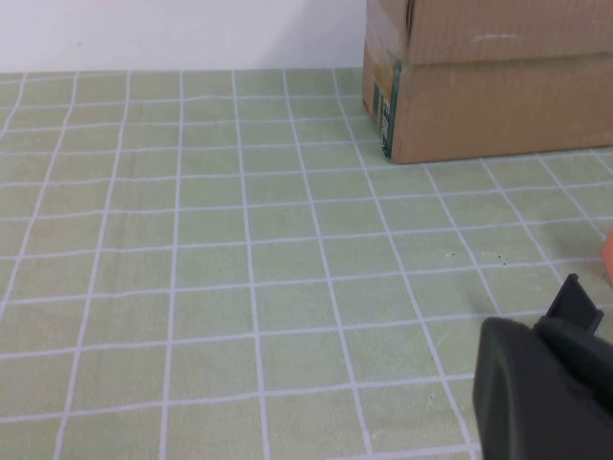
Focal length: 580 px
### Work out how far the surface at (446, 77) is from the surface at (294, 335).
226 mm

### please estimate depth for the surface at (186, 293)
359 mm

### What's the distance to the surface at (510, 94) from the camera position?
441 mm

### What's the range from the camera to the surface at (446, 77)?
426 mm

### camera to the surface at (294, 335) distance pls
335 mm

